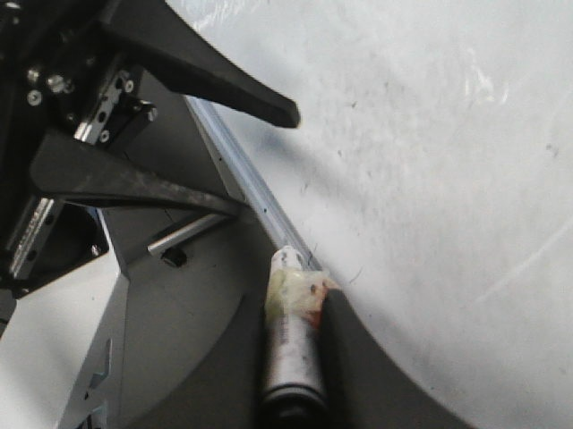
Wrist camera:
- How far away from the viewer does the marker @ (292, 349) sit?
a) 89 millimetres
b) 24 millimetres
c) 46 millimetres
- a
- How far away from the viewer does the rail @ (241, 174) sit?
a) 331 millimetres
b) 200 millimetres
- a
- How far away from the viewer does point (320, 128) sit?
a) 130 millimetres
b) 264 millimetres
c) 185 millimetres
- b
- How far away from the viewer does point (504, 407) sit?
a) 273 millimetres
b) 78 millimetres
c) 119 millimetres
d) 180 millimetres
- d
